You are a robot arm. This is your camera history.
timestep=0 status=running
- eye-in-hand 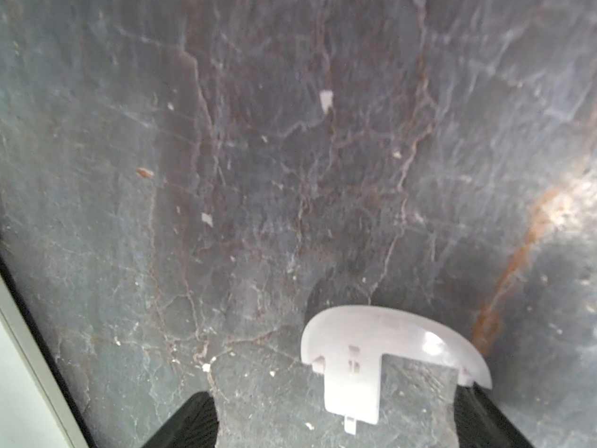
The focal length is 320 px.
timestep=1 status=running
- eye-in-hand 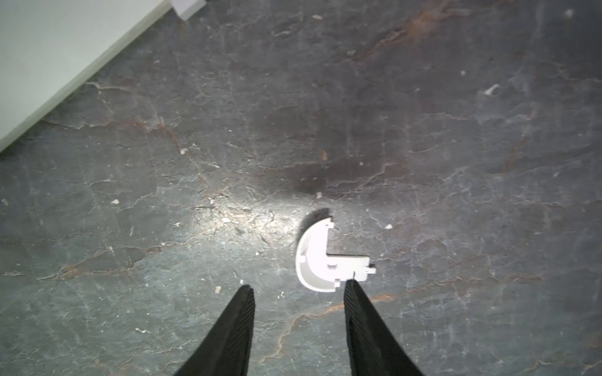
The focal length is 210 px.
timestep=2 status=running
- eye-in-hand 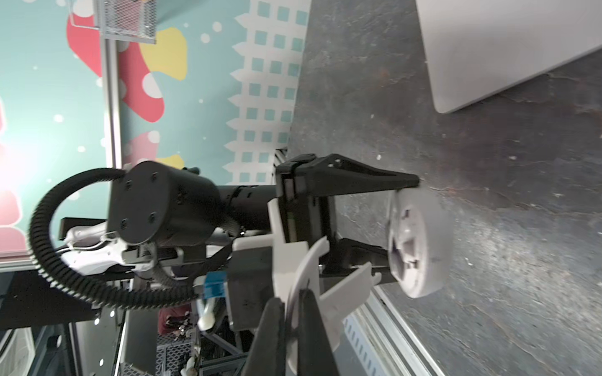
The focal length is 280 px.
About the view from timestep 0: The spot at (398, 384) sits 3.9 inches from the camera.
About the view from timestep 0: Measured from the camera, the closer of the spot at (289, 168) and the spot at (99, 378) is the spot at (289, 168).
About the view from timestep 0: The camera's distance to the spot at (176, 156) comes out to 4.1 inches.
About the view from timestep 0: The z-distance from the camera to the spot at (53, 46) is 4.2 inches.
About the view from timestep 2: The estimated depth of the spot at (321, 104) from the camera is 22.1 inches.
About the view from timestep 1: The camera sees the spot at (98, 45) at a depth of 4.2 inches.
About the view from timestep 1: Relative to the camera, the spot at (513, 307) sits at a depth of 6.5 inches.
